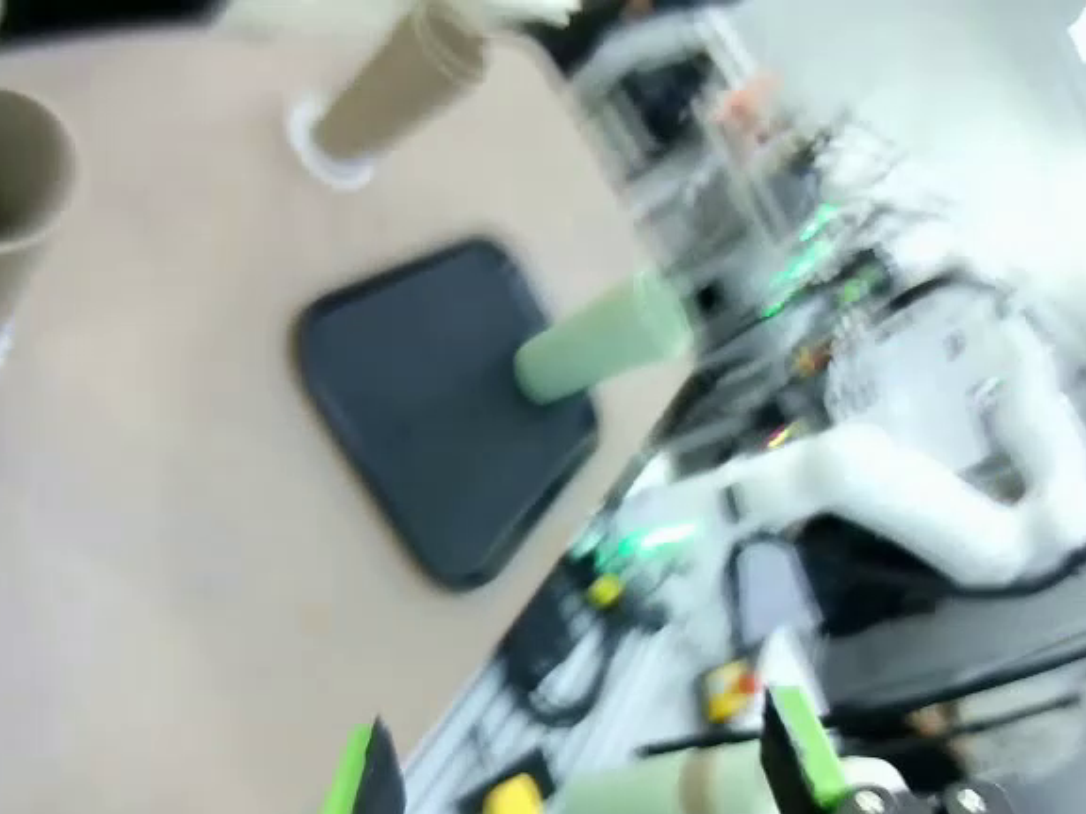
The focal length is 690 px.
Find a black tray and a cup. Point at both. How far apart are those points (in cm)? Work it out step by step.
Black tray: at (406, 349), depth ≈ 57.4 cm
Cup: at (638, 325), depth ≈ 59.8 cm
Offset in the image plane ≈ 20.2 cm
Depth offset = 59.8 − 57.4 = 2.4 cm
Straight-line distance = √(offset in the image plane² + depth offset²) = √(20.2² + 2.4²) = 20.3 cm
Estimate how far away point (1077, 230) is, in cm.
309.0
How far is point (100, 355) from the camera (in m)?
0.356
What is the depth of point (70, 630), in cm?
29.8
